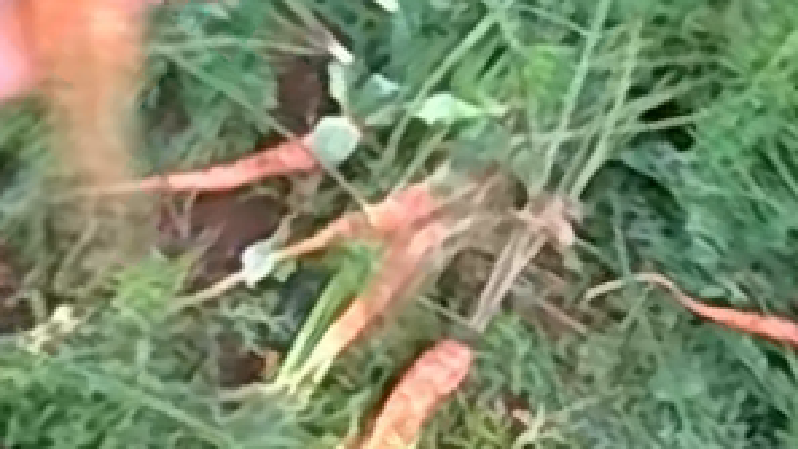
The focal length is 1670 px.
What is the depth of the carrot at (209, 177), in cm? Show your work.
Endpoints: (103, 192), (309, 141)
Actual size ~ 10.5 cm
Size in pixels = sqrt((309 - 103)**2 + (192 - 141)**2) = 212 px
Depth = focal length * actual size / size in pixels = 1670 * 10.5 / 212 = 82.7 cm
